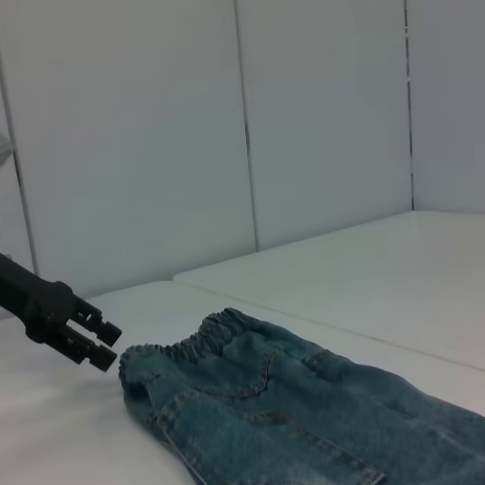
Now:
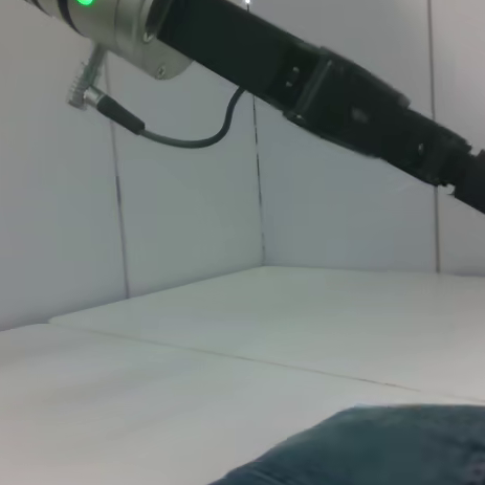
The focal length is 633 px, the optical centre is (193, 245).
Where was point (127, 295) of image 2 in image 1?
[256, 248]
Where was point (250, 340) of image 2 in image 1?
[385, 316]
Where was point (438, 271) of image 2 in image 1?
out of view
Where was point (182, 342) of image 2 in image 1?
[308, 313]
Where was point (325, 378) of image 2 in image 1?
[471, 378]
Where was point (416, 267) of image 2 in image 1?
out of view
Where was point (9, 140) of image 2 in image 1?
[130, 92]
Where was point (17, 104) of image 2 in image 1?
[137, 52]
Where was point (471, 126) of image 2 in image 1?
out of view
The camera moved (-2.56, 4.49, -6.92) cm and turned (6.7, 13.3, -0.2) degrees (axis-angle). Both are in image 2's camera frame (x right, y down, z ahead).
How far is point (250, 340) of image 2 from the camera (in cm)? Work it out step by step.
Match in image 1: (385, 316)
Lens distortion: small
Without the rotation = (385, 316) rotated by (-6.7, -13.3, 0.2) degrees = (234, 388)
Disparity in y = 388 − 340 = 48 px
Pixels from centre = 388 − 245 = 143 px
Depth = (focal length × move down − pixels from centre × move ahead) / disparity = (633 × 4.49 − 143 × (-6.92)) / 48 = (2842.17 − (-989.56)) / 48 = 3831.73 / 48 = 79.8 cm
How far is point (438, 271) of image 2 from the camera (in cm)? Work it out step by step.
Match in image 1: out of view, so can't triangulate
Depth ≈ 116.8 cm
